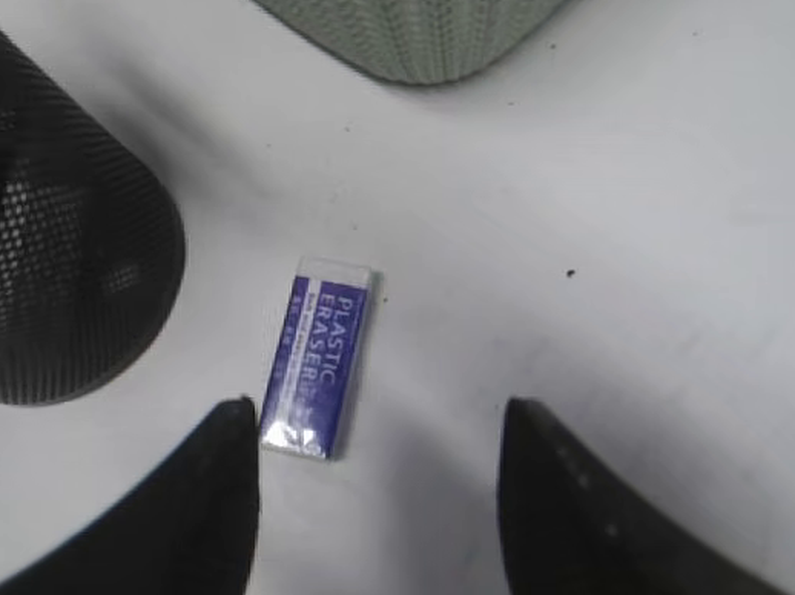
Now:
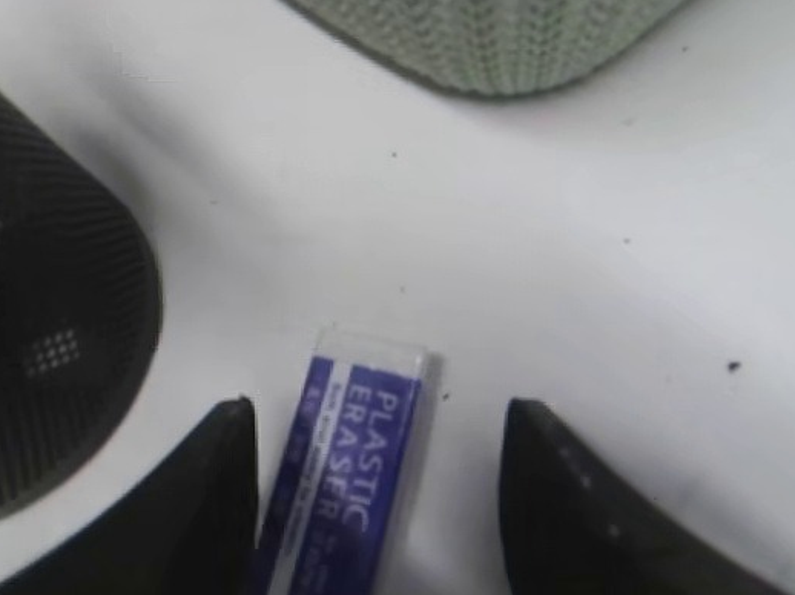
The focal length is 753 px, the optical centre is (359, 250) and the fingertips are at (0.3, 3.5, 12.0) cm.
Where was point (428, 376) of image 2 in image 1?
[373, 287]
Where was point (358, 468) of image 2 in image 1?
[328, 347]
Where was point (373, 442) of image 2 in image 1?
[337, 330]
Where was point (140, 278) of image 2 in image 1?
[169, 222]
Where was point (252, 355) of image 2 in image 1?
[252, 275]
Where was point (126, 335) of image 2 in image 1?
[165, 264]
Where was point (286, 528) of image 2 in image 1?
[283, 385]
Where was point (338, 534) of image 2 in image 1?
[317, 388]
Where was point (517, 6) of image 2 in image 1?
[419, 22]
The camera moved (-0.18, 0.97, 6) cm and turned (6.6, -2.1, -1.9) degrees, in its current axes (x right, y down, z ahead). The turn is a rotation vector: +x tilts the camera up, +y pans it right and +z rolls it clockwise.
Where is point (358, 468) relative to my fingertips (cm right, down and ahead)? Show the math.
Match in image 1: (328, 347)
Lens distortion: small
With the camera's turn undone = (328, 347) rotated by (-6.6, 2.1, 1.9) degrees = (351, 436)
Disparity in y = 436 - 468 = -32 px
Pixels from centre = 436 - 250 = 186 px
Depth = (focal length × move down - pixels from centre × move ahead) / disparity = (753 × 0.97 - 186 × 6) / (-32) = (730.41 - 1116) / (-32) = -385.59 / (-32) = 12.0 cm
Right of the camera = (x - centre x) × depth / focal length = (358 - 359) × 12.0 / 753 = 0.0 cm
Down from the camera = (y - centre y) × depth / focal length = (468 - 250) × 12.0 / 753 = 3.5 cm
From the fingertips = (right, down, depth) - fingertips = (0.0, 3.5, 12.0) - (0.3, 3.5, 12.0) = (-0.3, 0.0, 0.0) cm
Between the fingers? yes
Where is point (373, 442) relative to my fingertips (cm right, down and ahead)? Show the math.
Match in image 1: (337, 330)
Lens distortion: small
With the camera's turn undone = (337, 330) rotated by (-6.6, 2.1, 1.9) degrees = (360, 419)
Disparity in y = 419 - 442 = -23 px
Pixels from centre = 419 - 250 = 169 px
Depth = (focal length × move down - pixels from centre × move ahead) / disparity = (753 × 0.97 - 169 × 6) / (-23) = (730.41 - 1014) / (-23) = -283.59 / (-23) = 12.3 cm
Right of the camera = (x - centre x) × depth / focal length = (373 - 359) × 12.3 / 753 = 0.2 cm
Down from the camera = (y - centre y) × depth / focal length = (442 - 250) × 12.3 / 753 = 3.1 cm
From the fingertips = (right, down, depth) - fingertips = (0.2, 3.1, 12.3) - (0.3, 3.5, 12.0) = (-0.1, -0.4, 0.3) cm
Between the fingers? yes
